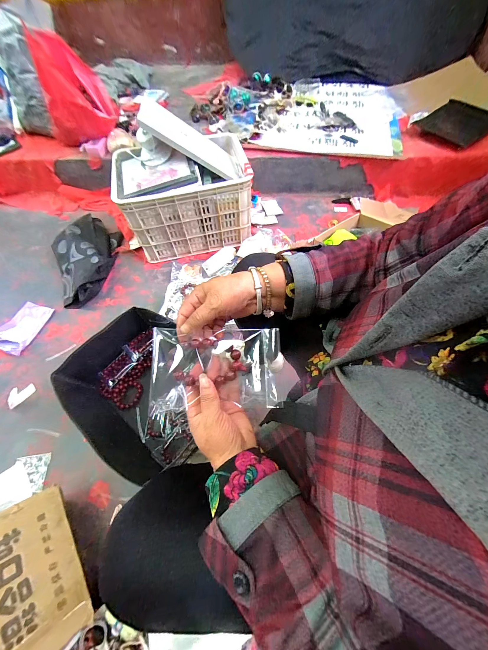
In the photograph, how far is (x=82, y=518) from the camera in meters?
0.629

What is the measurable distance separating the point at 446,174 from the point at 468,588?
1.596 metres

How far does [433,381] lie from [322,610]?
0.675ft

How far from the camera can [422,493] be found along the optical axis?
13.3 cm

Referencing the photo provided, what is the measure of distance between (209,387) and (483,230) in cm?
28.0

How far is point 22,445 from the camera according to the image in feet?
2.346

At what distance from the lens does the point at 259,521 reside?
8.90 inches

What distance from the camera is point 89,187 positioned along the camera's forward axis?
1364mm

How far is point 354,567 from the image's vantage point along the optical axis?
6.21 inches

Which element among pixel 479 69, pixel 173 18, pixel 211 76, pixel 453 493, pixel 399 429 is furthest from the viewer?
pixel 211 76

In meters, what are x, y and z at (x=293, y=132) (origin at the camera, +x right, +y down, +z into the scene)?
(0.258, -1.003, 1.222)

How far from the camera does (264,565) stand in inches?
8.21

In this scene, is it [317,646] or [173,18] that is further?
[173,18]

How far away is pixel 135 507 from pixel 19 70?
6.636ft

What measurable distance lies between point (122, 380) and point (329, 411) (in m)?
0.743

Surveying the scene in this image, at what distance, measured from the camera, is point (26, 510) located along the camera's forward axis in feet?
1.680

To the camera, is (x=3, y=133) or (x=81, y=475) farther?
(x=3, y=133)

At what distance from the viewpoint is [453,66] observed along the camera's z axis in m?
1.314

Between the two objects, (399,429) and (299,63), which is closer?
(399,429)

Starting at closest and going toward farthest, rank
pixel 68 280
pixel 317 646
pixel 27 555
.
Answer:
pixel 317 646 < pixel 27 555 < pixel 68 280

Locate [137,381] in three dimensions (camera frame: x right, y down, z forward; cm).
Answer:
(-35.8, 19.0, 78.7)

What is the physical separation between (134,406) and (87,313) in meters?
0.471

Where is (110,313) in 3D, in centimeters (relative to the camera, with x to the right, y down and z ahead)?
(-53.7, -4.8, 94.5)
